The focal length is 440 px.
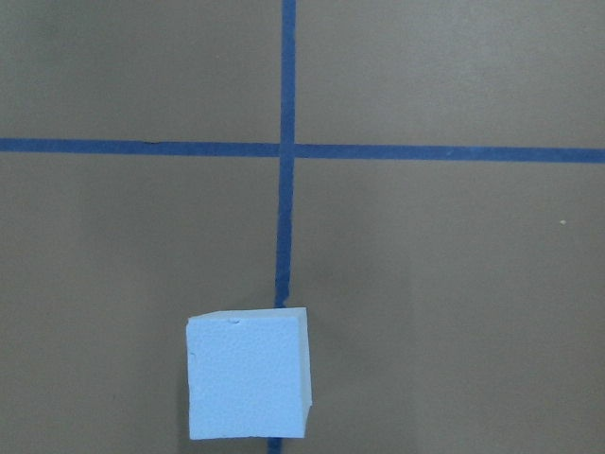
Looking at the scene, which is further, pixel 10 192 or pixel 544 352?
pixel 10 192

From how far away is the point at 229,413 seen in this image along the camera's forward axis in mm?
218

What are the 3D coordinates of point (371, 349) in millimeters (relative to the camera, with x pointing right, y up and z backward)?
(42, -76, -268)

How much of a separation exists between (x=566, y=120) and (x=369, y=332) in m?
0.186

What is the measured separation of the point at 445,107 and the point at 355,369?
17.6 centimetres

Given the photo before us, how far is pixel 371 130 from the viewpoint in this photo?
0.931 feet

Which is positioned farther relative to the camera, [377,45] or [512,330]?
[377,45]

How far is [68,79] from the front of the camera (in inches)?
11.77

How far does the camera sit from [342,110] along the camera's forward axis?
28.5 cm

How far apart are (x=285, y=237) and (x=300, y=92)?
9.7cm

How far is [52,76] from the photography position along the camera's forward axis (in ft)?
0.982

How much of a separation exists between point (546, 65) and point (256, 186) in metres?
0.205

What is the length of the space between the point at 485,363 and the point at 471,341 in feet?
0.050

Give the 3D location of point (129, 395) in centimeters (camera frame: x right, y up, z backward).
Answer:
(-11.2, -11.0, -28.2)

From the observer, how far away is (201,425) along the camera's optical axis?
0.715 feet

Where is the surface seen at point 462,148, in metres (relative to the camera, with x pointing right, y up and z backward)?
(0.103, 0.049, -0.281)

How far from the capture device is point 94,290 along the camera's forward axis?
28.7cm

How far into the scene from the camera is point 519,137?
28.1 centimetres

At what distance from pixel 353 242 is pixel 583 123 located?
0.548 feet

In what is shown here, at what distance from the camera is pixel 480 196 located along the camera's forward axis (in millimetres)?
276
